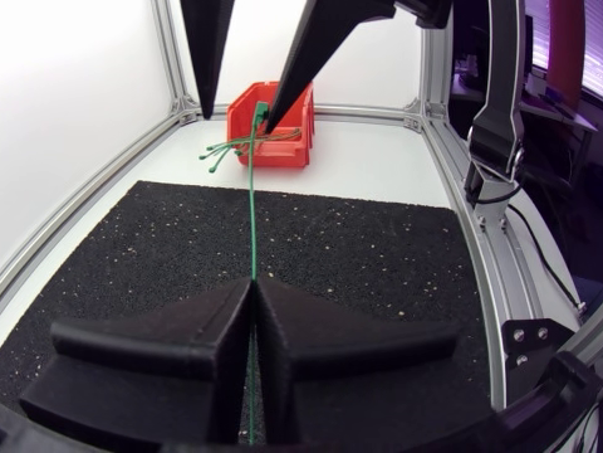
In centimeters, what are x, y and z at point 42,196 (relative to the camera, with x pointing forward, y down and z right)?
(37.4, -4.7, -48.9)

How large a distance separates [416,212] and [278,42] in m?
0.549

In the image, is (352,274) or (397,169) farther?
(397,169)

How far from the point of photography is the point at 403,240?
1.217ft

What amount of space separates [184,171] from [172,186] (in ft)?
0.261

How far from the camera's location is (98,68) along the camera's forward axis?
1.470 feet

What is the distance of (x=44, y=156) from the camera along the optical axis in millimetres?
366

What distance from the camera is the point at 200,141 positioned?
66.0cm

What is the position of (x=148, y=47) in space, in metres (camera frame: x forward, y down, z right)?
(0.590, -0.498, -0.406)

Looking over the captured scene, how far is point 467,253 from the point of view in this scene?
1.135ft

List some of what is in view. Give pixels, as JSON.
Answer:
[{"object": "tie", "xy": [253, 189]}]

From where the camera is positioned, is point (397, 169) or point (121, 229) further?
point (397, 169)

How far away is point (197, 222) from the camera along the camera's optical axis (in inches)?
16.05

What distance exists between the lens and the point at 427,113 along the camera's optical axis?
638 mm

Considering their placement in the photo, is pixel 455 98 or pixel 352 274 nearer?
pixel 352 274

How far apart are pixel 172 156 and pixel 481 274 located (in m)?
0.654

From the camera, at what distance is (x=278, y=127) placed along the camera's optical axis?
26.21 inches

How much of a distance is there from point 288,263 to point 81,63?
1.944 feet
